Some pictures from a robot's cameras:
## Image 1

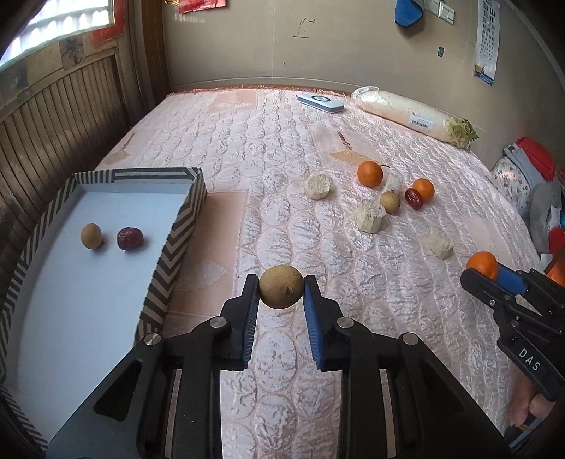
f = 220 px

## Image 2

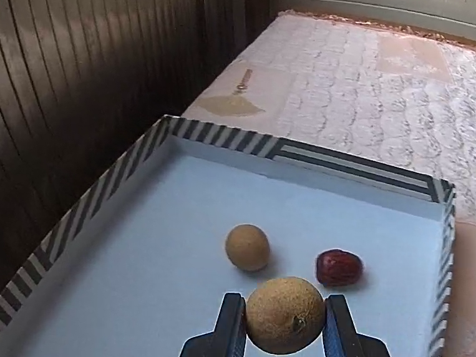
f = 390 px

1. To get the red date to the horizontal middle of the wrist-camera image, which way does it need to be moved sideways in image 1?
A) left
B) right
B)
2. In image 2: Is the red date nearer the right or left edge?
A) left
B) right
B)
